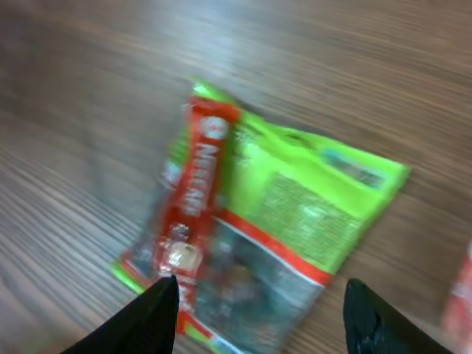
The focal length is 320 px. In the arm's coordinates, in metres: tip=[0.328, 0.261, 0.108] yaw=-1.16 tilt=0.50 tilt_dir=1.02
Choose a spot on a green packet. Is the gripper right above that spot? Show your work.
Green packet: pixel (308, 188)
Going straight down, the gripper lands at: (312, 229)
Gap right in the image: about -0.003 m
Gap up in the image: about 0.025 m
Image right, in the arm's axes = (cos(yaw), sin(yaw)) = (cos(-1.16), sin(-1.16)) = (0.399, -0.917)
Image up, in the arm's axes = (-sin(yaw), cos(yaw)) = (0.917, 0.399)
Move = gap right * image right + gap up * image up = -0.003 * (0.399, -0.917) + 0.025 * (0.917, 0.399) = (0.022, 0.013) m
New position = tip + move = (0.328, 0.261) + (0.022, 0.013) = (0.350, 0.274) m
Distance to move = sqrt(0.022^2 + 0.013^2) = 0.026 m
Lined up (within 0.02 m)? 0.026 >= 0.02, so no
